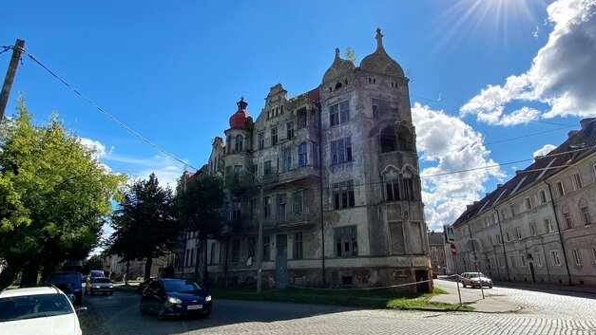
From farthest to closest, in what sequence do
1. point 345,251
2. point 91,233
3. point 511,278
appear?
point 511,278, point 345,251, point 91,233

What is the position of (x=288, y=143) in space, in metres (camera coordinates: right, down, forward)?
(-0.82, -2.14, 31.98)

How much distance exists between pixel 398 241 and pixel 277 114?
17030 mm

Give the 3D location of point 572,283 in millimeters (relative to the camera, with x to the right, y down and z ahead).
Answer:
(25338, 10695, 31166)

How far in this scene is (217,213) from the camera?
108ft

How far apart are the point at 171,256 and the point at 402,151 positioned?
147 ft

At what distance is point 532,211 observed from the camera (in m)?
38.0

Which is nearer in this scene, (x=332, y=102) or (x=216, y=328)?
(x=216, y=328)

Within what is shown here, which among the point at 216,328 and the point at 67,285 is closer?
the point at 216,328

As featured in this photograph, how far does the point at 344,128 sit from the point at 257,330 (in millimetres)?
20408

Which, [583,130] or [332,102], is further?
[583,130]

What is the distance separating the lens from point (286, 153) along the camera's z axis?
3218 cm

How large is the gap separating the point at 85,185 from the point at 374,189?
18441 millimetres

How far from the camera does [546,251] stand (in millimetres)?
35269

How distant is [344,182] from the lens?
27.7 metres

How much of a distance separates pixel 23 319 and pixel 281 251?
2369 centimetres

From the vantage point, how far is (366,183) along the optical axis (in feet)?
86.7

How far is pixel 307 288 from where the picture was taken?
1057 inches

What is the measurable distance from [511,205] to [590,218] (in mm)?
14491

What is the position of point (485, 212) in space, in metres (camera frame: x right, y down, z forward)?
(28.32, 6.77, 51.73)

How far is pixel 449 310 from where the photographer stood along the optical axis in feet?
50.5

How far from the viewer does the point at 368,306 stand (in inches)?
687

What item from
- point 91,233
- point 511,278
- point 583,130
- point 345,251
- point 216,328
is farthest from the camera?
point 511,278
